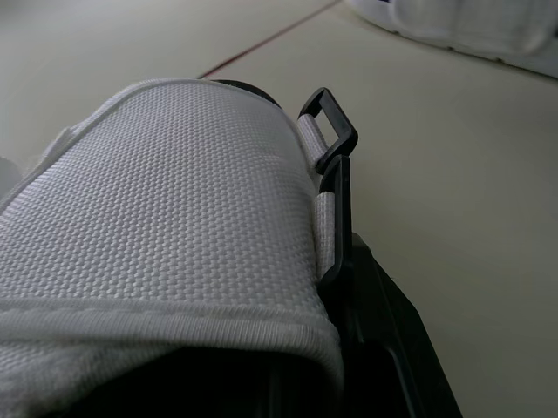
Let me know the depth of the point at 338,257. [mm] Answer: 68
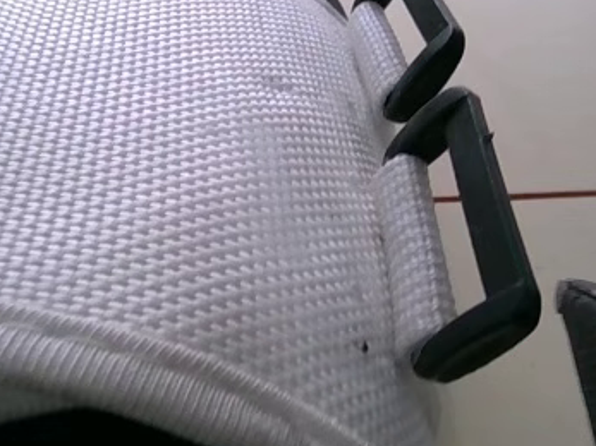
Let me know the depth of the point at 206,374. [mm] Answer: 68
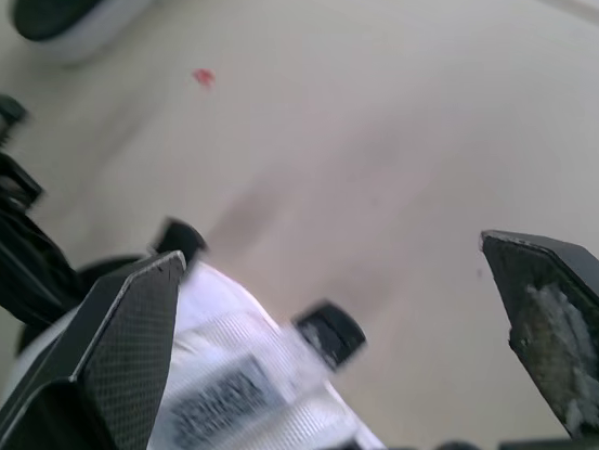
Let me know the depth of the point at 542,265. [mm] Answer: 77
